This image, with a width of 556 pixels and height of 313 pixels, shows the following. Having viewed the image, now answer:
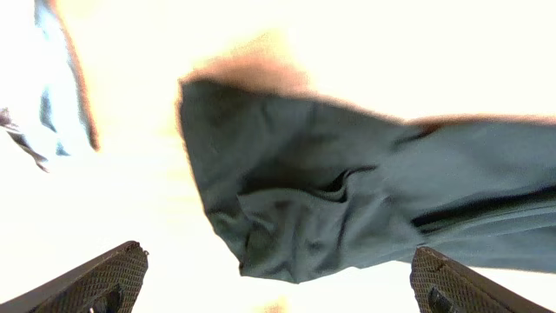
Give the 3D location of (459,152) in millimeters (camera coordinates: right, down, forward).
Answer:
(168, -5, 262)

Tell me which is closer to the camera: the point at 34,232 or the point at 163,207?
the point at 163,207

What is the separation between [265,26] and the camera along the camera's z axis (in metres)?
0.251

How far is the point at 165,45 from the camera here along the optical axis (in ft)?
0.878

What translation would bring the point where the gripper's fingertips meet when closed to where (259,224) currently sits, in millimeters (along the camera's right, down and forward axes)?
(-20, 39, 211)

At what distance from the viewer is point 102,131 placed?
30.8cm

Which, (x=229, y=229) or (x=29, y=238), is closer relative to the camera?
(x=229, y=229)

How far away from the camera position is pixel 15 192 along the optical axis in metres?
0.354

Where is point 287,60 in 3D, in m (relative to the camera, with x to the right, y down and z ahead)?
(0.008, -0.089, 0.259)

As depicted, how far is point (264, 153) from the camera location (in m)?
0.286

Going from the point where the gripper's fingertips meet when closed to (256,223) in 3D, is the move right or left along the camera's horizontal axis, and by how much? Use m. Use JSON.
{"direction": "left", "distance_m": 0.023}

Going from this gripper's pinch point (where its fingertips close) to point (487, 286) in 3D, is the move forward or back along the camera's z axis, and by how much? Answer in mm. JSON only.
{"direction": "back", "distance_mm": 29}

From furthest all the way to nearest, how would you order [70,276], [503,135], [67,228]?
[67,228], [503,135], [70,276]

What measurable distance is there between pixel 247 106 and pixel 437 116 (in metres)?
0.179

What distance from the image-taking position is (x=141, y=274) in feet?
0.311

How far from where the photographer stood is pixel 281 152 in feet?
0.940

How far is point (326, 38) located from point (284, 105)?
70mm

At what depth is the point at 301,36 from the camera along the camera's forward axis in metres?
0.251

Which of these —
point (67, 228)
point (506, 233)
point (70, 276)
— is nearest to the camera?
point (70, 276)

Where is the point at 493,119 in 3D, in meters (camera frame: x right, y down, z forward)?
(0.196, -0.035, 0.256)

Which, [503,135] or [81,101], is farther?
[81,101]

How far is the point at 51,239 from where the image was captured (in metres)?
0.377

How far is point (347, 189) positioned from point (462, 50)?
0.159 m

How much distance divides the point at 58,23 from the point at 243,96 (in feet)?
0.623

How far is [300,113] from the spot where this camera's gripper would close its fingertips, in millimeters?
194

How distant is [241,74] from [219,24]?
47 mm

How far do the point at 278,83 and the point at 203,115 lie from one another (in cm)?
8.0
